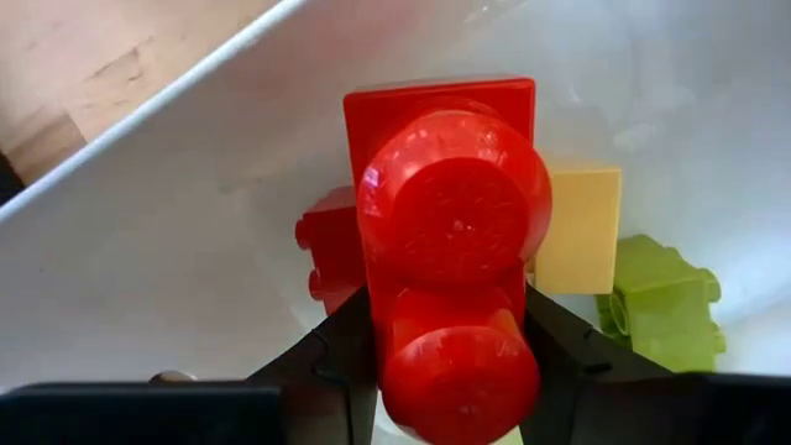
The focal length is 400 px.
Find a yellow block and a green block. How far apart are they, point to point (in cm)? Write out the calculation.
Yellow block: at (580, 231), depth ≈ 9.7 cm
Green block: at (661, 308), depth ≈ 10.3 cm
Offset across the image ≈ 3.1 cm
Depth offset = 10.3 - 9.7 = 0.6 cm
Distance = √(offset across the image² + depth offset²) = √(3.1² + 0.6²) = 3.2 cm
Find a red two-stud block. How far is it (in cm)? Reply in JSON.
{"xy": [445, 211], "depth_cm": 6.1}
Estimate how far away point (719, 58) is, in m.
0.111
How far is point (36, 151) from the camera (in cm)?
14.9
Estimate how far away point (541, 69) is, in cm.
11.7
